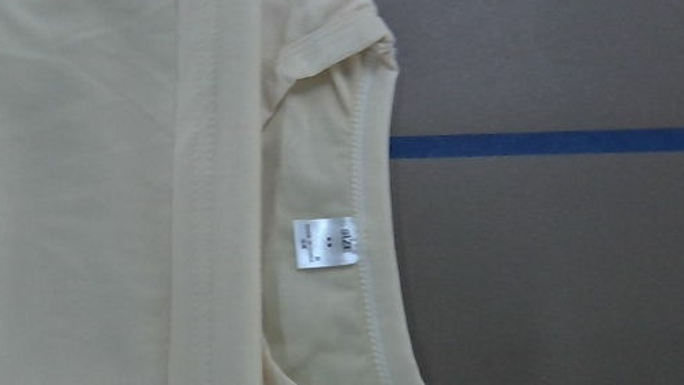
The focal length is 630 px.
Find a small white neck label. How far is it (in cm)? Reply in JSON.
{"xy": [325, 242], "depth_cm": 26.4}
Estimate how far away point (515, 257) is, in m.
0.26
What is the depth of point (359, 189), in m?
0.27
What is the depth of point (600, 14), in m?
0.27
